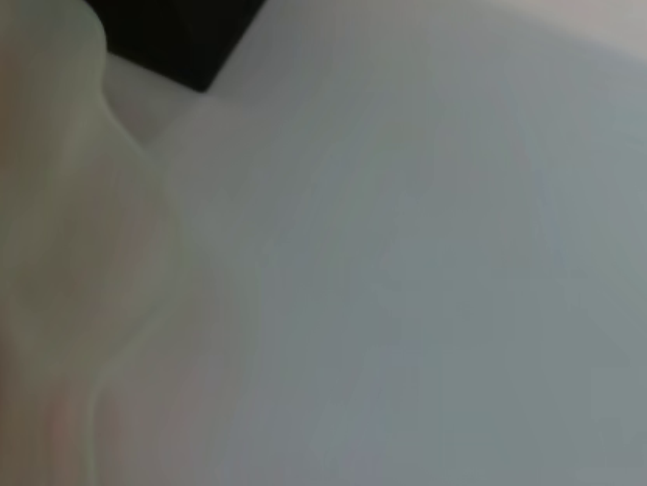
Operator: Range to the fruit plate located at (33, 183)?
Robot: 278 mm
Operator: Range to pixel (616, 251)?
Robot: 271 mm
Operator: Range to pixel (274, 175)?
Robot: 288 mm
Operator: Range to pixel (313, 112)?
Robot: 296 mm
Operator: Range to pixel (101, 164)?
Robot: 261 mm
